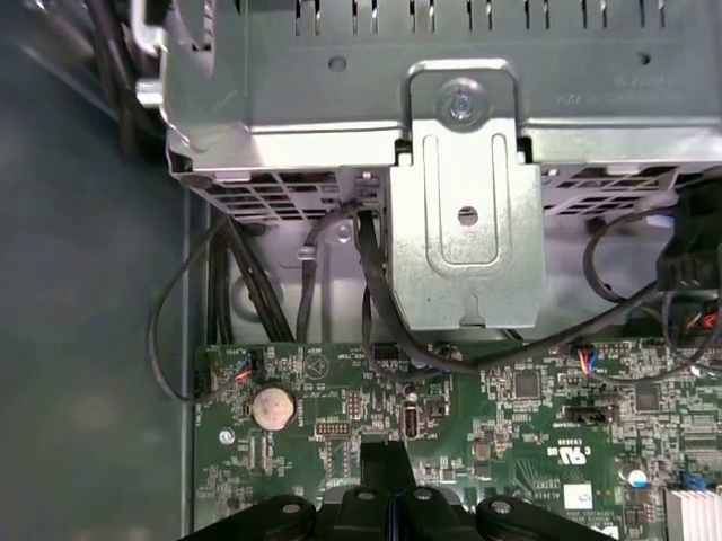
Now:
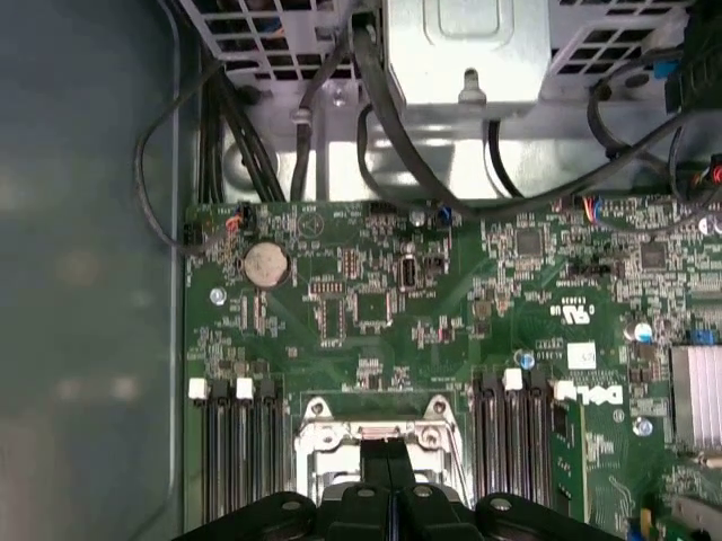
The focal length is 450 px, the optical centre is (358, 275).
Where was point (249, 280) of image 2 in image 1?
[257, 423]
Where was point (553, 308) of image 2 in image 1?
[550, 449]
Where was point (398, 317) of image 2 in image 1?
hidden
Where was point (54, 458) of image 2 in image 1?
out of view
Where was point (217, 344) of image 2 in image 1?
[225, 483]
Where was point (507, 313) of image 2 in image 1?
[505, 454]
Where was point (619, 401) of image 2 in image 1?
[615, 538]
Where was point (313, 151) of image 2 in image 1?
[318, 284]
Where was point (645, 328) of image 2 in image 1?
[639, 475]
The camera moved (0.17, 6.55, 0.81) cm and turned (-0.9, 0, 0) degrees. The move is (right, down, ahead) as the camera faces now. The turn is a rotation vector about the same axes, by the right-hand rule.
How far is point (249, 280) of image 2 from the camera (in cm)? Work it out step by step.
Match in image 1: (257, 423)
Lens distortion: small
Without the rotation = (257, 423) rotated by (0.9, 0, 0) degrees = (258, 415)
Disparity in y = 415 − 280 = 135 px
Pixels from centre = 415 − 275 = 140 px
Depth = (focal length × move down − pixels from centre × move ahead) ÷ disparity = (450 × 6.55 − 140 × 0.81) ÷ 135 = (2947.5 − 113.4) ÷ 135 = 2834.1 ÷ 135 = 21.0 cm
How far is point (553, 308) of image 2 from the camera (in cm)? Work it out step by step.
Match in image 1: (550, 449)
Lens distortion: small
Without the rotation = (550, 449) rotated by (0.9, 0, 0) degrees = (549, 441)
Disparity in y = 441 − 308 = 133 px
Pixels from centre = 441 − 275 = 166 px
Depth = (focal length × move down − pixels from centre × move ahead) ÷ disparity = (450 × 6.55 − 166 × 0.81) ÷ 133 = (2947.5 − 134.46) ÷ 133 = 2813.04 ÷ 133 = 21.2 cm
